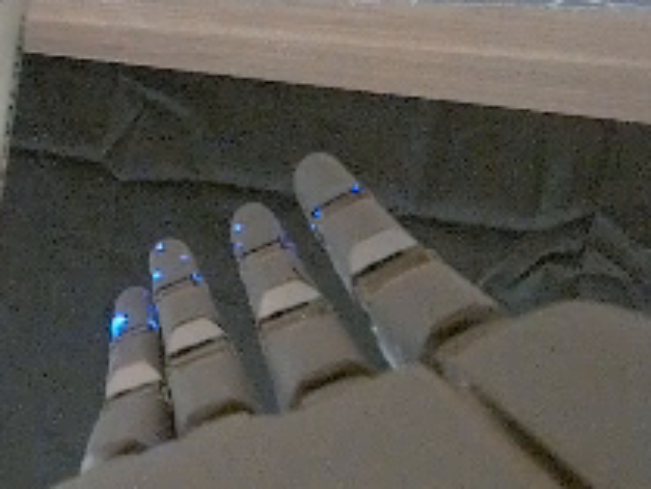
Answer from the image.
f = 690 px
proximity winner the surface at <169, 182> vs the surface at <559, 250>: the surface at <559, 250>
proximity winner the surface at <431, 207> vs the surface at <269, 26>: the surface at <269, 26>
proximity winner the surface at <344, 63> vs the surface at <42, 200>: the surface at <344, 63>
